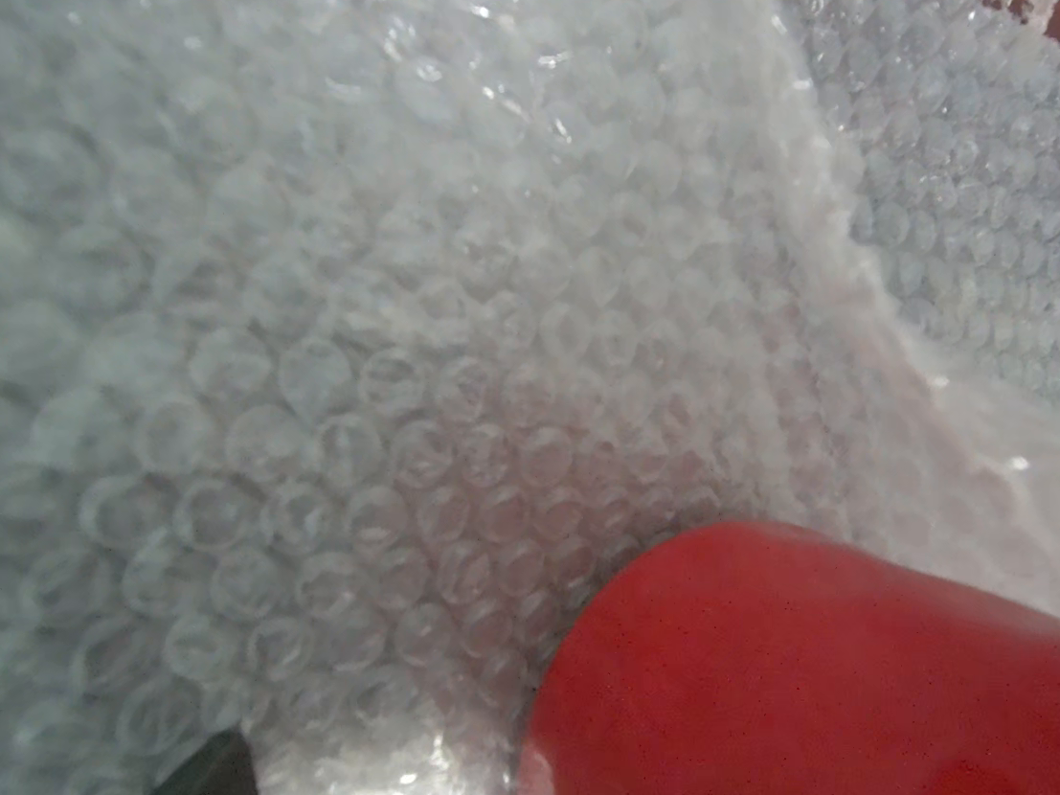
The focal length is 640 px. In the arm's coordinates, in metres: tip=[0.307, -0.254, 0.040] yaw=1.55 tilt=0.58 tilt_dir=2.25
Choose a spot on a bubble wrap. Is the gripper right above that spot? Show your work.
Bubble wrap: at (262, 214)
Where the gripper would land: (502, 679)
Error right in the image ≈ -0.036 m
Error up in the image ≈ 0.073 m
Image right, in the arm's axes = (cos(yaw), sin(yaw)) = (cos(1.55), sin(1.55)) = (0.021, 1.000)
Image up, in the arm's axes = (-sin(yaw), cos(yaw)) = (-1.000, 0.021)
Move = error right × image right + error up × image up = -0.036 × (0.021, 1.000) + 0.073 × (-1.000, 0.021) = (-0.074, -0.034) m
New position = tip + move = (0.307, -0.254) + (-0.074, -0.034) = (0.233, -0.288) m
Length of the move = √((-0.074)² + (-0.034)²) = 0.081 m
Lined up (within 0.02 m)? 0.081 ≥ 0.02, so no
